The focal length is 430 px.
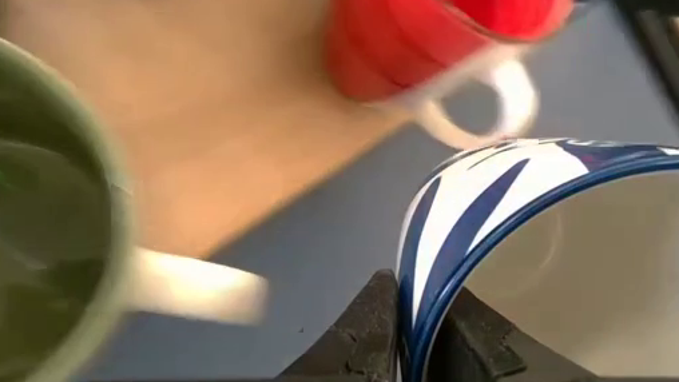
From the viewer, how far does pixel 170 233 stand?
19.8cm

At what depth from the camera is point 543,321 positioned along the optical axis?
0.125 metres

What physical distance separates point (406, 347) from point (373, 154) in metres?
0.233

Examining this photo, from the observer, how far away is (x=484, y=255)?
73 millimetres

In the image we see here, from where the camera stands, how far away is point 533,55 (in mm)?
403

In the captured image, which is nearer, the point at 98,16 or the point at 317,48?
the point at 98,16

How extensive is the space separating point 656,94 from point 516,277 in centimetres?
50.8

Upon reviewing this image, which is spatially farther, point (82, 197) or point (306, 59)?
point (306, 59)

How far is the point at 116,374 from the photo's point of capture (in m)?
0.217

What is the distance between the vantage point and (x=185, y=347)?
23.2 cm

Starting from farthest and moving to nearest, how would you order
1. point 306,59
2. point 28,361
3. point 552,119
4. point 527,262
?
1. point 552,119
2. point 306,59
3. point 28,361
4. point 527,262

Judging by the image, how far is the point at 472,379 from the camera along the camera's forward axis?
0.061m

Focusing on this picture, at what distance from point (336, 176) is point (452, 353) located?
0.225m

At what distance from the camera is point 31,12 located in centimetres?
19.6

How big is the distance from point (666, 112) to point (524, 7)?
431 mm

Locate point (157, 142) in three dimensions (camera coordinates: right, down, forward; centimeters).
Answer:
(-8.3, -2.2, 20.5)

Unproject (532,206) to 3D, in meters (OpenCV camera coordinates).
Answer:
(0.033, 0.003, 0.072)

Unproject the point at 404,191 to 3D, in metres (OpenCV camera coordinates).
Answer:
(0.048, 0.001, 0.313)

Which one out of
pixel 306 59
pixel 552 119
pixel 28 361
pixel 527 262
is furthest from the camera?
pixel 552 119

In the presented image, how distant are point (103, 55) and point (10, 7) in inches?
1.45

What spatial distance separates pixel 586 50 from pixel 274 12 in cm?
35.7

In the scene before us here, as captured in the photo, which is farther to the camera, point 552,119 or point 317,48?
point 552,119

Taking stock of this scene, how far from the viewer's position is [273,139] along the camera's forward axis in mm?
229
